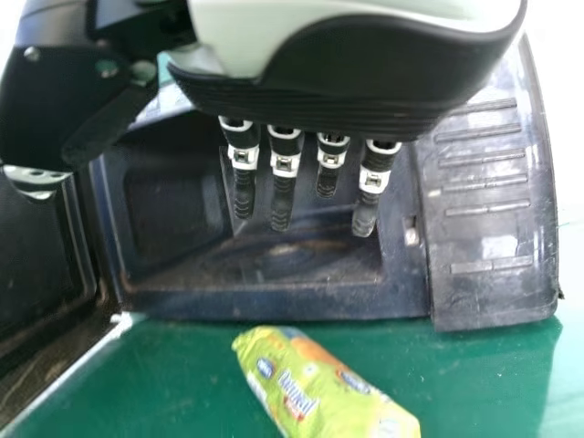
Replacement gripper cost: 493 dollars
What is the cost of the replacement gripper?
493 dollars
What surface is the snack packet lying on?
A glossy green surface
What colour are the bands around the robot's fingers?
White
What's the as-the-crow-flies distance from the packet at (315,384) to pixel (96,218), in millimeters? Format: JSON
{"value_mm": 331}
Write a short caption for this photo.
Robot hand above a bin and packet
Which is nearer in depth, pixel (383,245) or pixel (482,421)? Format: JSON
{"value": "pixel (482,421)"}
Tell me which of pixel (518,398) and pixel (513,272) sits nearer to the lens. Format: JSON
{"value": "pixel (518,398)"}
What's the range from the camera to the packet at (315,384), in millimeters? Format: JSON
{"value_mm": 148}
